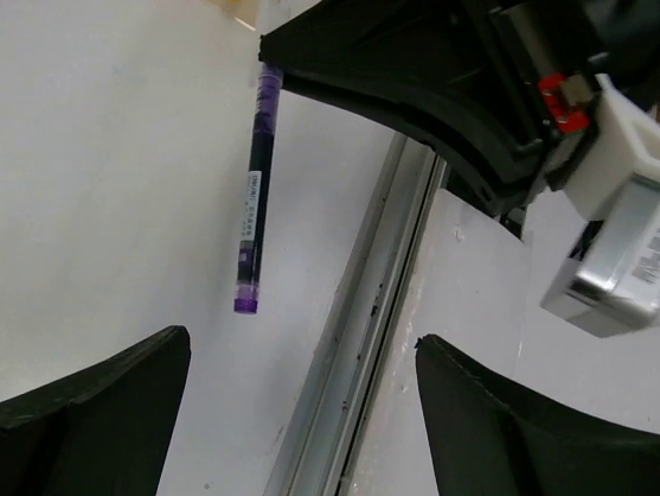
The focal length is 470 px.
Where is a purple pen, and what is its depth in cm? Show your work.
Pixel: (269, 80)
Edges: (244, 313), (271, 67)
Apparent size = sqrt((271 - 244)^2 + (313 - 67)^2) = 247 px
Physical size ≈ 10.7 cm
Distance = focal length * physical size / apparent size = 470 * 10.7 / 247 = 20.4 cm
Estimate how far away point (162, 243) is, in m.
0.375
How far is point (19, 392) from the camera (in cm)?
31.4
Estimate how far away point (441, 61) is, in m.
0.171
